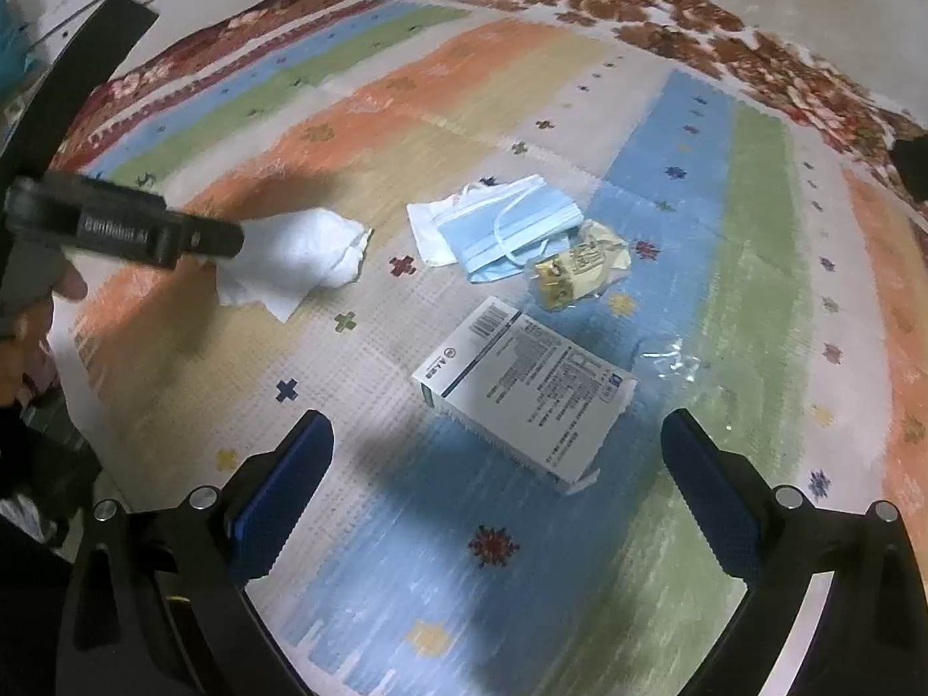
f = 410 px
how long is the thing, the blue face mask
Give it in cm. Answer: About 8.9 cm
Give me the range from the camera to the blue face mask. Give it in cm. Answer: About 26.8 cm
